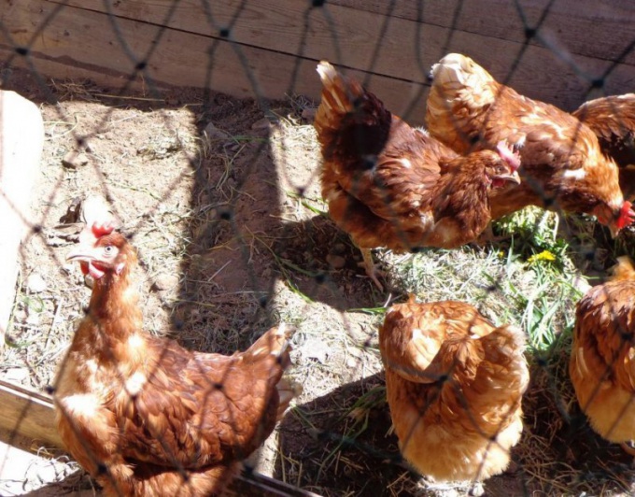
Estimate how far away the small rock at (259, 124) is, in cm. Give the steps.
Endpoints: (251, 128), (270, 121)
Actual span ≈ 9.2 cm
Apparent span = √((270 - 251)² + (128 - 121)²) = 20 px
Focal length ≈ 680 px
Depth = focal length × actual span / apparent span = 680 × 9.2 / 20 = 312.8 cm
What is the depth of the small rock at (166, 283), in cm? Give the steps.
Endpoints: (155, 281), (179, 281)
Actual span ≈ 9.0 cm
Apparent span = 179 - 155 = 24 px
Depth = focal length × actual span / apparent span = 680 × 9.0 / 24 = 255.0 cm
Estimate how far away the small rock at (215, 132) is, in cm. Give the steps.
Endpoints: (207, 123), (229, 139)
Actual span ≈ 11.9 cm
Apparent span = √((229 - 207)² + (139 - 123)²) = 27 px
Depth = focal length × actual span / apparent span = 680 × 11.9 / 27 = 299.7 cm
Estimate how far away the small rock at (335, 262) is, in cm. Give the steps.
Endpoints: (326, 260), (345, 260)
Actual span ≈ 8.0 cm
Apparent span = 345 - 326 = 19 px
Depth = focal length × actual span / apparent span = 680 × 8.0 / 19 = 286.3 cm
